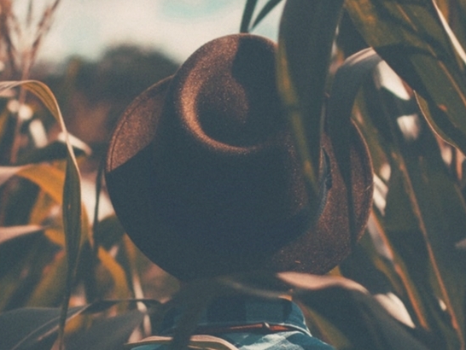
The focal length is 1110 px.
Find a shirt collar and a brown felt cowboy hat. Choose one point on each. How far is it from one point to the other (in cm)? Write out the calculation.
Shirt collar: at (243, 314), depth ~ 134.7 cm
Brown felt cowboy hat: at (232, 173), depth ~ 129.8 cm
Difference across the image ~ 17.1 cm
Depth difference = 134.7 - 129.8 = 4.9 cm
Total distance = sqrt(difference across the image**2 + depth difference**2) = sqrt(17.1**2 + 4.9**2) = 17.8 cm
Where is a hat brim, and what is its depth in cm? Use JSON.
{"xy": [205, 258], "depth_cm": 137.6}
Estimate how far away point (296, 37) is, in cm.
102.8
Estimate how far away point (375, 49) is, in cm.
114.8
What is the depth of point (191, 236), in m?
1.359
